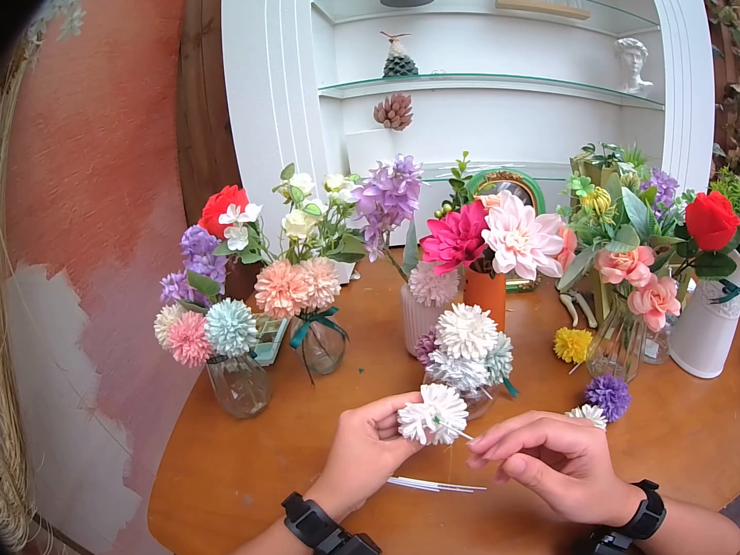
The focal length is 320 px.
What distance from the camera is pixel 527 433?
0.543ft

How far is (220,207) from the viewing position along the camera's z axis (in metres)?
0.315

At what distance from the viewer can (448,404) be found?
0.891ft

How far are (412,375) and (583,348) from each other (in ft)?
0.834

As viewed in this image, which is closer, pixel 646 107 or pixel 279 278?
pixel 279 278

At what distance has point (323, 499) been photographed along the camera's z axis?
220mm

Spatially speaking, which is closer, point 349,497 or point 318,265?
point 349,497

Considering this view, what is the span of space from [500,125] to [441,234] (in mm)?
438

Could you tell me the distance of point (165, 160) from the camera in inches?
28.50

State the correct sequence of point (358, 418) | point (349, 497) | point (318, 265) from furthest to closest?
point (318, 265), point (358, 418), point (349, 497)

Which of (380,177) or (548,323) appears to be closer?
(380,177)

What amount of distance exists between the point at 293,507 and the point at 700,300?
587 millimetres

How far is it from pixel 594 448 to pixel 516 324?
372 mm

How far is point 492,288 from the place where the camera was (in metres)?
0.390

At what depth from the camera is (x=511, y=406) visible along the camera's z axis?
1.164 feet

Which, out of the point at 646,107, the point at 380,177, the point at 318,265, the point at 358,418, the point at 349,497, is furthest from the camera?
the point at 646,107

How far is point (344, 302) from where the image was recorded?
2.158ft

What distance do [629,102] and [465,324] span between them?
2.474 feet

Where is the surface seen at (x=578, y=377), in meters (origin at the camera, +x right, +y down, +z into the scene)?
(0.292, 0.140, 0.363)

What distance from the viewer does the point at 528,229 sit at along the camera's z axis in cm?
31.3

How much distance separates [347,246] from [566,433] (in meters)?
0.312

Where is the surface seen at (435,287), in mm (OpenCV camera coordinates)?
(80, 13, 386)

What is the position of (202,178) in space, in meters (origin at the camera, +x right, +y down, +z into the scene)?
(-0.523, -0.309, 0.852)
